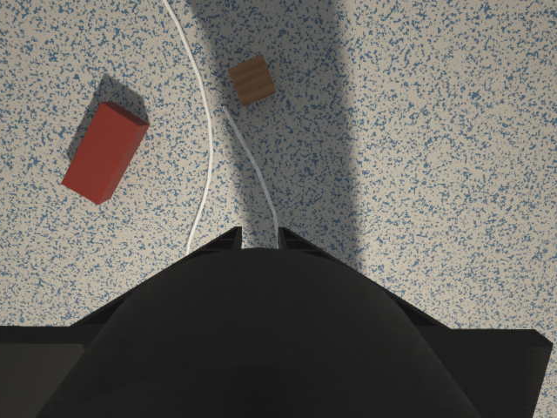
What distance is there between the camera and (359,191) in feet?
0.899

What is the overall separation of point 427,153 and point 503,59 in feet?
0.271

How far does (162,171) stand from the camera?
25.9 centimetres

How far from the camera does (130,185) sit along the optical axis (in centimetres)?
26.1

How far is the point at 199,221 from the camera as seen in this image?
0.895ft

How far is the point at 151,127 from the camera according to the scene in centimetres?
25.0

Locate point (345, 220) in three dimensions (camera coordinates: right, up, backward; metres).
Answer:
(0.055, -0.010, -0.280)

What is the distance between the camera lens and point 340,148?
0.263 m

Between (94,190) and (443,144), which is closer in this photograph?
(94,190)

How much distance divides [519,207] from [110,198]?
0.338 meters

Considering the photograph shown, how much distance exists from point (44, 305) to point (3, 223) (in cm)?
8.1

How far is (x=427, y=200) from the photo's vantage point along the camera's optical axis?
280 mm

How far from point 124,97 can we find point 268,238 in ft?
0.518

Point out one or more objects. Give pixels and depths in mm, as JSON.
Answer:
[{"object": "block", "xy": [252, 80], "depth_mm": 222}]

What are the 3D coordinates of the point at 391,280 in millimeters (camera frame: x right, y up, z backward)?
(99, -64, -299)

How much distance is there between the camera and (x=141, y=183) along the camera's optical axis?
0.261 meters

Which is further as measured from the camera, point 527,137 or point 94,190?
point 527,137
